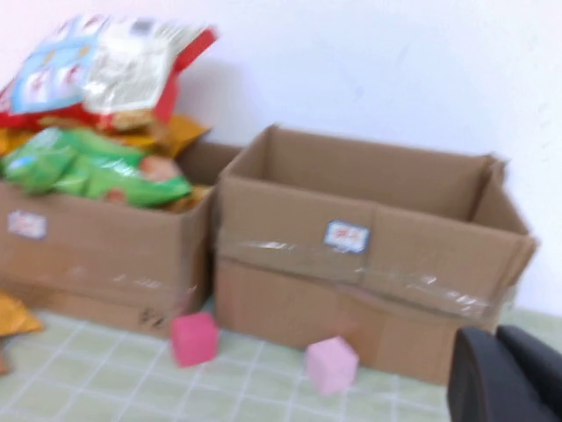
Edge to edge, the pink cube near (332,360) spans 5 cm.
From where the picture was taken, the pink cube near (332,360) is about 47 cm away.
